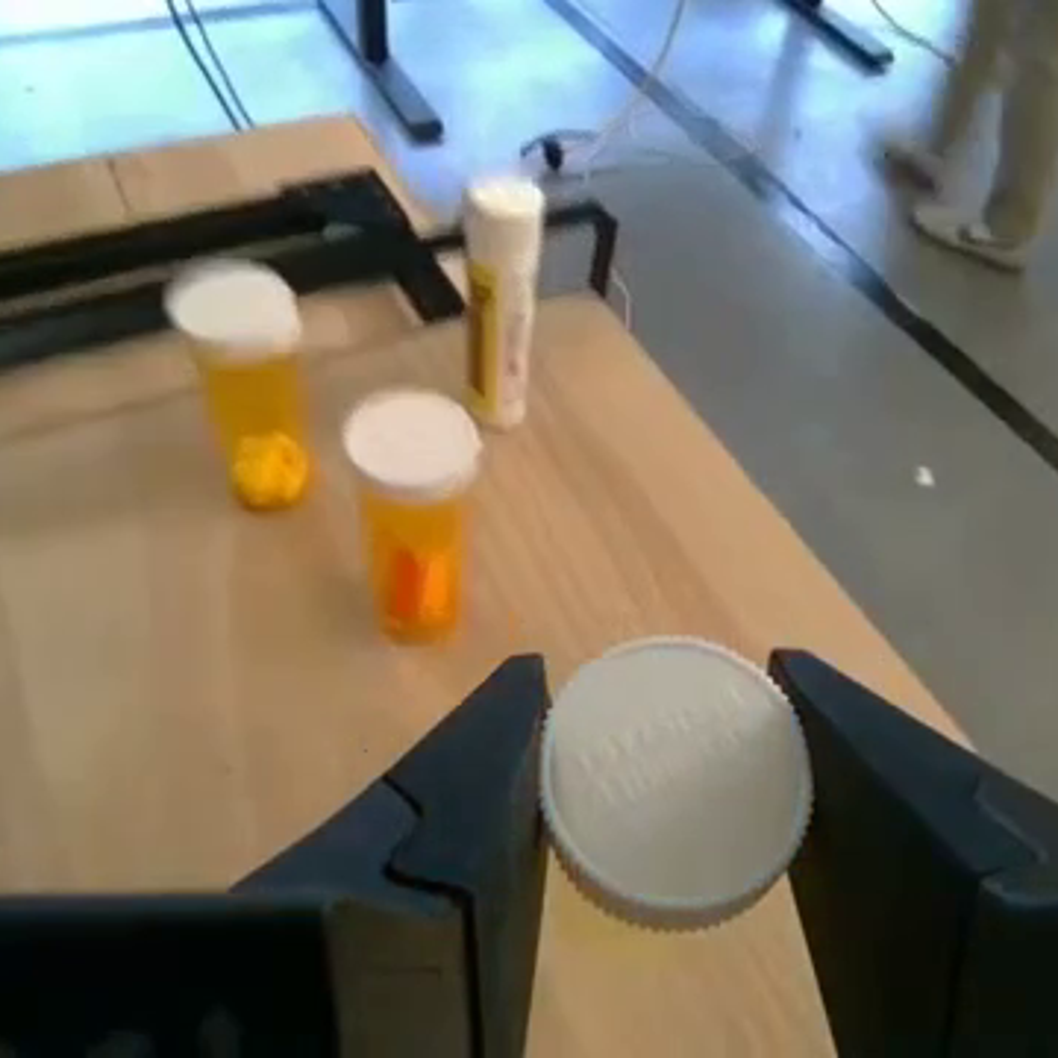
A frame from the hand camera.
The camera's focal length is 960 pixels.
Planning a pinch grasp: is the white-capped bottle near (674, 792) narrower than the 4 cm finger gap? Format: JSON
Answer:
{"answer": true}
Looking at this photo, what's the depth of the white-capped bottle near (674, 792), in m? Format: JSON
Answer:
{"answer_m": 0.086}
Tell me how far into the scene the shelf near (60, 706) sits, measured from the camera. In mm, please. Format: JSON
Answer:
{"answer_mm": 212}
